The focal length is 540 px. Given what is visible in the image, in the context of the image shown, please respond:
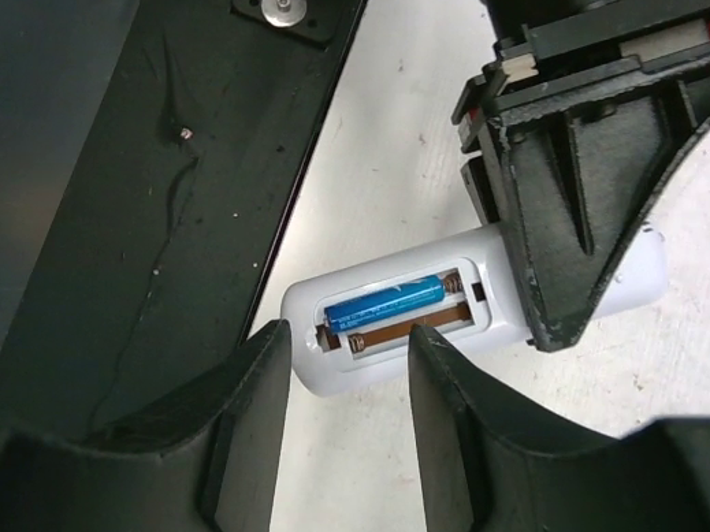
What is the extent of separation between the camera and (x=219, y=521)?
2.86 inches

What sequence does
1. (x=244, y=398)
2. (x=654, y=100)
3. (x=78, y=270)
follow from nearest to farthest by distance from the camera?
(x=244, y=398)
(x=654, y=100)
(x=78, y=270)

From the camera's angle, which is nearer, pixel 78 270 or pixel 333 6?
pixel 78 270

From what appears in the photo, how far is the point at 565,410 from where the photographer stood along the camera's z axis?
1.196 ft

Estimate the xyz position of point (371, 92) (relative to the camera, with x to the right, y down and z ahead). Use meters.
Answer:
(0.011, -0.118, 0.366)

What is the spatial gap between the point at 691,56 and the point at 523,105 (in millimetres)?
54

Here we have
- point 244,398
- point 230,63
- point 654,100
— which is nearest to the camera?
point 244,398

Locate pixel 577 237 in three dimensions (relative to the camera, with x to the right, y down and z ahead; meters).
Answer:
(0.075, -0.010, 0.179)

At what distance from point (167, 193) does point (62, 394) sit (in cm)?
13.8

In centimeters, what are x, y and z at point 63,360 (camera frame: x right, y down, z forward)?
(-17.7, 5.7, 32.6)

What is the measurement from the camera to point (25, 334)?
0.324 metres

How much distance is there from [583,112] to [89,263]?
11.43 inches

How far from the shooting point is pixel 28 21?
1.114 feet

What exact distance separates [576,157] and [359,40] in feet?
0.787

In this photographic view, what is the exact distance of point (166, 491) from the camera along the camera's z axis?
53mm

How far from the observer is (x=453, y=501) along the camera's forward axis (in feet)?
0.268

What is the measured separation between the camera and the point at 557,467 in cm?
4.3

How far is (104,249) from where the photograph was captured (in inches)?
13.14

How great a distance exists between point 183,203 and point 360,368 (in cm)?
20.1

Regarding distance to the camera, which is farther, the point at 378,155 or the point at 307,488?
the point at 378,155

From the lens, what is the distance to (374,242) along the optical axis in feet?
1.173

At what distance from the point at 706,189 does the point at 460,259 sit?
0.998 ft

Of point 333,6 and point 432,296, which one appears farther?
point 333,6
